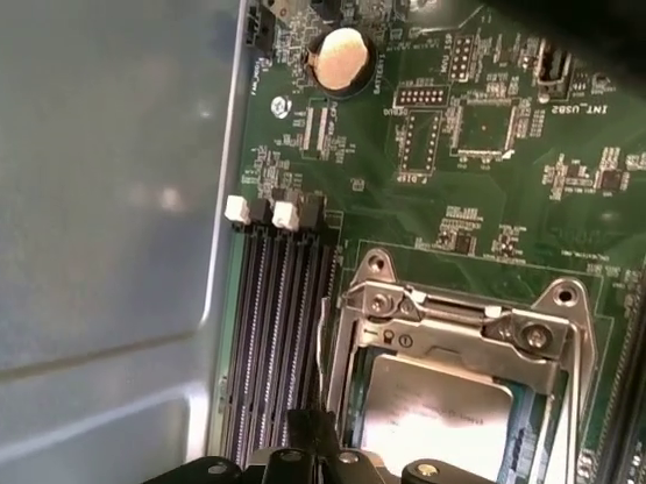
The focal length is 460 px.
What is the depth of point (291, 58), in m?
0.168
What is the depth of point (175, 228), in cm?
16.4
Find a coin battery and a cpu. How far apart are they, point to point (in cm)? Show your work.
Coin battery: pixel (342, 59), depth ≈ 15.2 cm
Cpu: pixel (437, 407), depth ≈ 14.1 cm
Gap across the image ≈ 11.6 cm
Depth gap = 15.2 - 14.1 = 1.1 cm
Distance = √(gap across the image² + depth gap²) = √(11.6² + 1.1²) = 11.7 cm
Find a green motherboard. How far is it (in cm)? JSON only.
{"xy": [483, 198], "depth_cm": 13.8}
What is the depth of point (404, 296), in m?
0.148
